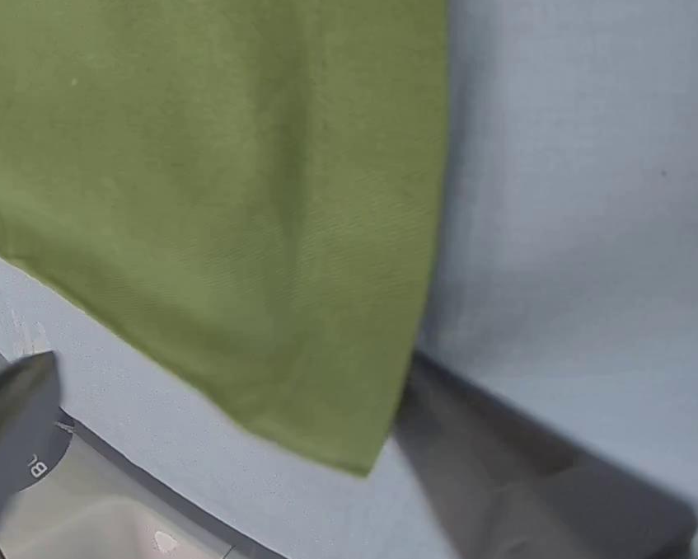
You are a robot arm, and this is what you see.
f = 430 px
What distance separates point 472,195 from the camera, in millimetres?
78
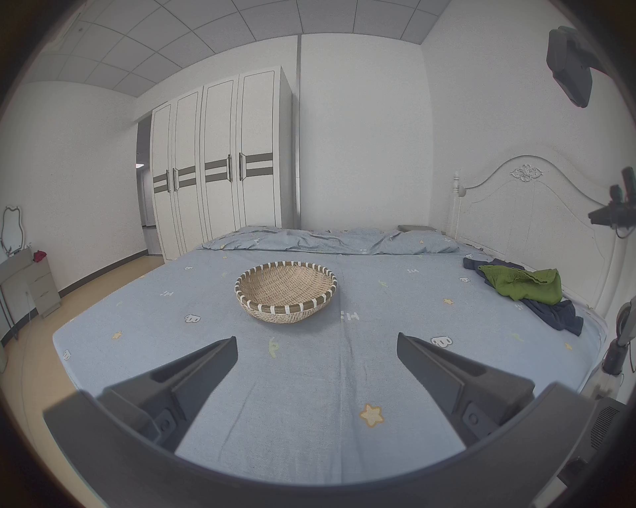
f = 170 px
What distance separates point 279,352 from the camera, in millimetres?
306
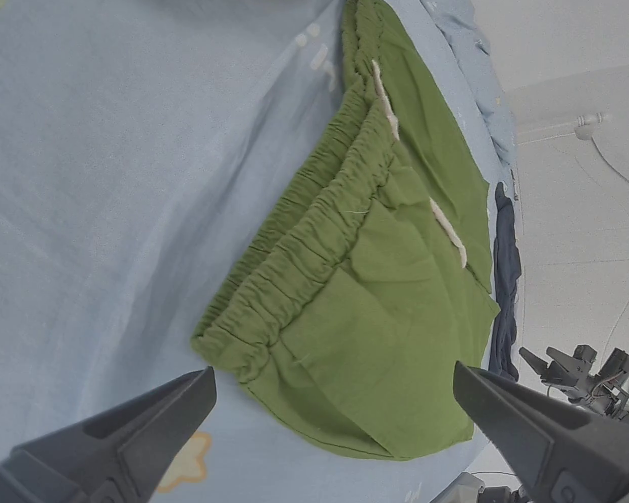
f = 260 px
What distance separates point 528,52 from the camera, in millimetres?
1012
